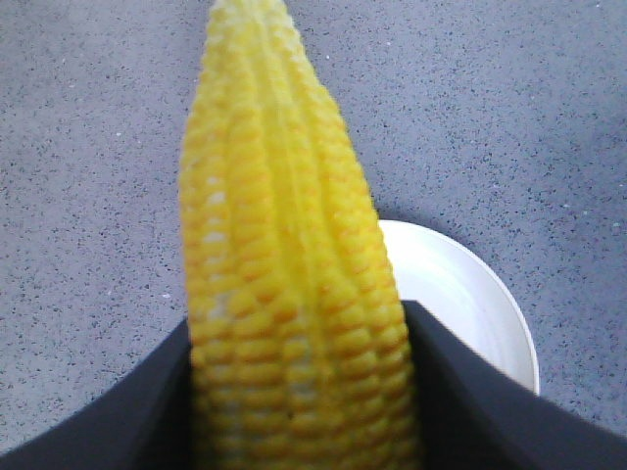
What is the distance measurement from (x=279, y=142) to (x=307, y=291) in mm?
28

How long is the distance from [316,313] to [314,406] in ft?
0.051

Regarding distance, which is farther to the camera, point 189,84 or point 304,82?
point 189,84

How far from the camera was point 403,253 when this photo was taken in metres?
0.354

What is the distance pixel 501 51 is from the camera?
0.412m

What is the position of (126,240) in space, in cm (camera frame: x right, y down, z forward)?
(-13.0, 1.9, 36.7)

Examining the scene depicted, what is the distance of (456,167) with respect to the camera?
0.383m

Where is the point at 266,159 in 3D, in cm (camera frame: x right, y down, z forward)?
(-0.6, -1.0, 8.9)

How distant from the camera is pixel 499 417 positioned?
70mm

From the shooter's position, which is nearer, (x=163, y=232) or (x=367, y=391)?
(x=367, y=391)

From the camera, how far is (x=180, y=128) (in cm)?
39.3

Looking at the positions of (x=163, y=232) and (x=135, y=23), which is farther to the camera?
(x=135, y=23)

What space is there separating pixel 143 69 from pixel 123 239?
0.146m

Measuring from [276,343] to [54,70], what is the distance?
0.404 meters

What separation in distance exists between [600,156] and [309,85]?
37.4cm

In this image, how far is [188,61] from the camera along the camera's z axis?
0.409m

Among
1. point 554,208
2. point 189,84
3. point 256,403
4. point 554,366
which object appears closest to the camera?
point 256,403

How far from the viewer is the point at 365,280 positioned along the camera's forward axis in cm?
9.1

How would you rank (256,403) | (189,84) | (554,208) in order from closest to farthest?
(256,403) → (554,208) → (189,84)

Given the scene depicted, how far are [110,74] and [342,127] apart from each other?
0.359 m

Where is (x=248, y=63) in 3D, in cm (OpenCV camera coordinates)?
(-1.0, -3.0, 9.4)

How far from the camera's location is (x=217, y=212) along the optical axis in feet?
0.292

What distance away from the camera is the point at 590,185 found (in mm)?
380
